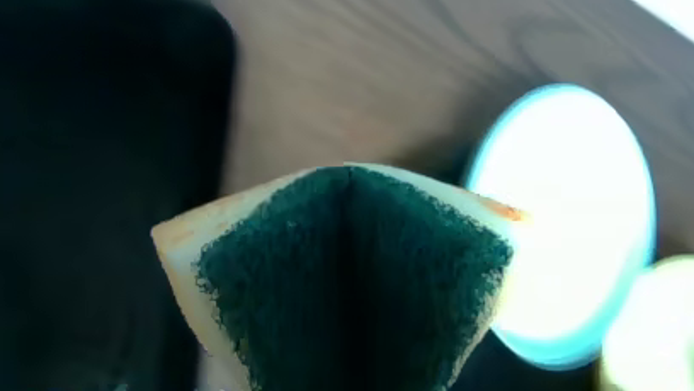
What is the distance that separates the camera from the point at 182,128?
0.927ft

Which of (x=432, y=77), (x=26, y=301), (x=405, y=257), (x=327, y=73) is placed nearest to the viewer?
(x=405, y=257)

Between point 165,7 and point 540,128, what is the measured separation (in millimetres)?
255

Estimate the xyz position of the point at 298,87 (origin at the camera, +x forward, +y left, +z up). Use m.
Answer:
(0.323, 0.028, 0.063)

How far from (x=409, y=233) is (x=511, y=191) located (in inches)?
12.83

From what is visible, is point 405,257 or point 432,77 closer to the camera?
point 405,257

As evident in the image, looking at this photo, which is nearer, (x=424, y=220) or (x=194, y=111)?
(x=424, y=220)

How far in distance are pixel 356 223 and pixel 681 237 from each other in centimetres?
54.0

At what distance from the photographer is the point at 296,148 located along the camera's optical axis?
12.49 inches

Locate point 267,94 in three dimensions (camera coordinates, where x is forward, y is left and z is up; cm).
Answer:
(31.2, 4.5, 5.7)

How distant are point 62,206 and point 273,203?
20.7 centimetres

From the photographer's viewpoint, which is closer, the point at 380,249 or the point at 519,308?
the point at 380,249

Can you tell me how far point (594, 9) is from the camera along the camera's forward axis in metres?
0.495

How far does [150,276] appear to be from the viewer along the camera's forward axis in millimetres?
264

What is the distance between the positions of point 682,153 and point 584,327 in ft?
0.830

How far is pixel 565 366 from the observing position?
0.404 m

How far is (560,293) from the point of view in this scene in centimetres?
39.9

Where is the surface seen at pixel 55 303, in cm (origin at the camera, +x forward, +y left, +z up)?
(24.1, 12.8, -4.7)

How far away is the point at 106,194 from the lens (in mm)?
259

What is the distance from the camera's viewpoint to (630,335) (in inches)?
17.09

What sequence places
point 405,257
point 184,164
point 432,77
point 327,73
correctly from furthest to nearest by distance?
point 432,77 > point 327,73 > point 184,164 > point 405,257

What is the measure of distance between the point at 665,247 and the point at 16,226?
0.510m

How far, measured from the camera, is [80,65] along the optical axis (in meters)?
0.261
